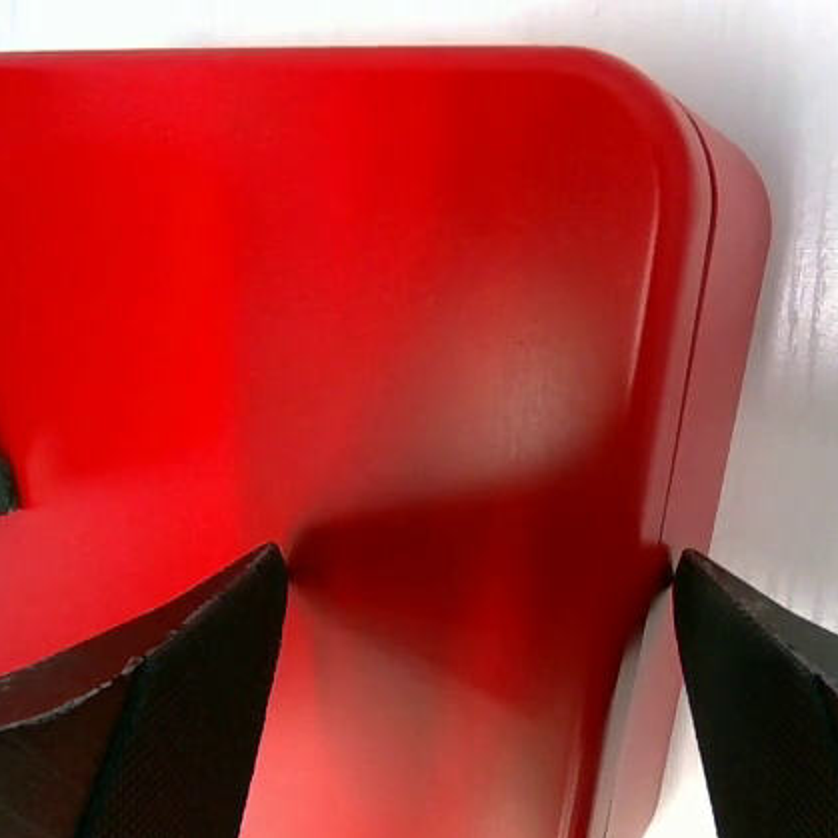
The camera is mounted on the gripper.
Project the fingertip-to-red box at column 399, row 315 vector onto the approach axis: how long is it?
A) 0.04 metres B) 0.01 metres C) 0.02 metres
C)
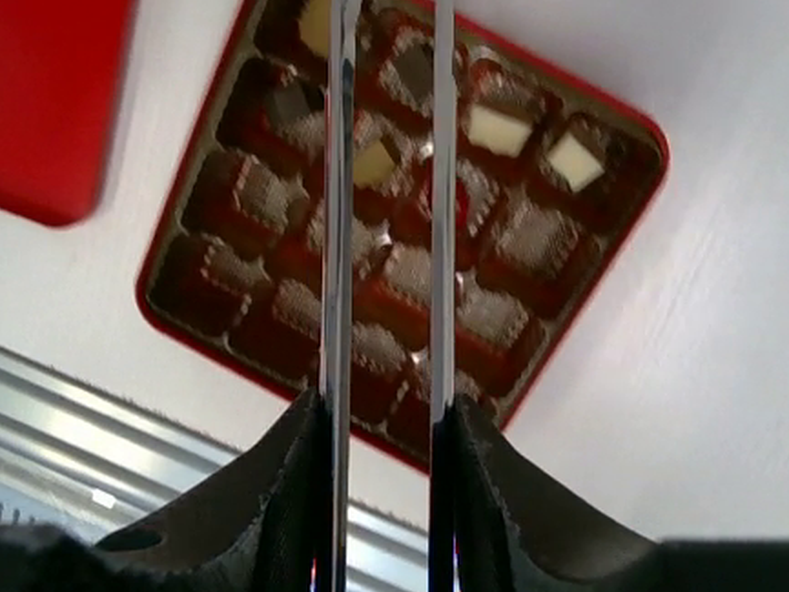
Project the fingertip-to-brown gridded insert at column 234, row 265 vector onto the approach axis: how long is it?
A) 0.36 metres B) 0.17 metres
B)
